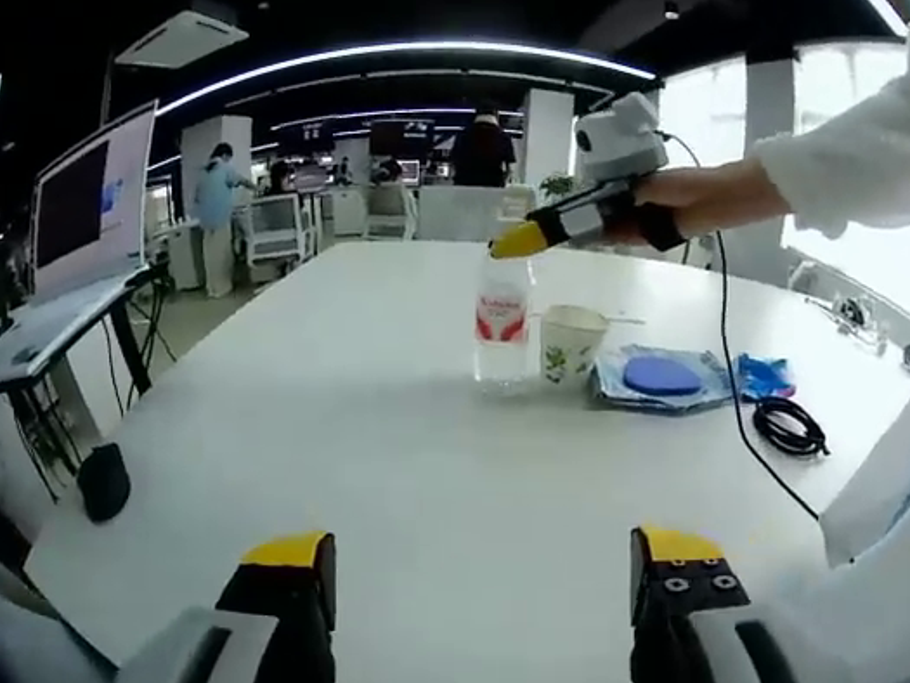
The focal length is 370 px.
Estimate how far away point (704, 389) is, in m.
0.396
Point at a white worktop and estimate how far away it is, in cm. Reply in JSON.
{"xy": [368, 430], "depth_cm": 32.0}
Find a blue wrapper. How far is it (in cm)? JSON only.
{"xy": [761, 377], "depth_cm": 42.3}
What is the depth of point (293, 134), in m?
2.624
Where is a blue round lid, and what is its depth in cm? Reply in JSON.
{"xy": [664, 375], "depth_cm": 40.8}
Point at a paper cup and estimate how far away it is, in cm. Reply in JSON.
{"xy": [572, 344], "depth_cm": 35.2}
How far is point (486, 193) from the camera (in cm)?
122.8
